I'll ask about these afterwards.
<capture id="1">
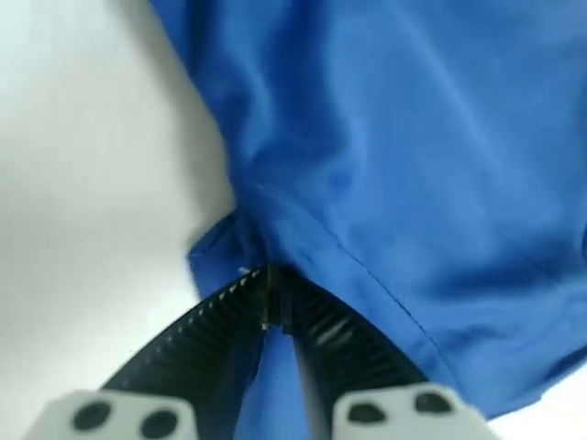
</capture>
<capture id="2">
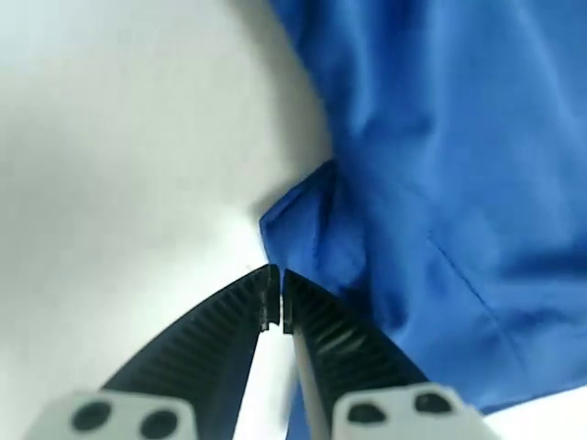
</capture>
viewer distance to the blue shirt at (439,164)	13.7 centimeters
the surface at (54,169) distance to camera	13.1 centimeters
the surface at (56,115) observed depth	12.8 centimeters
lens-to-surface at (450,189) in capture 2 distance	14.2 centimeters
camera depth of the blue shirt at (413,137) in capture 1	13.9 centimeters
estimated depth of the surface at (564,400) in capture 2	17.3 centimeters
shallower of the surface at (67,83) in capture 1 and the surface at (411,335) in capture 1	the surface at (67,83) in capture 1
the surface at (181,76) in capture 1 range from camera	13.2 centimeters
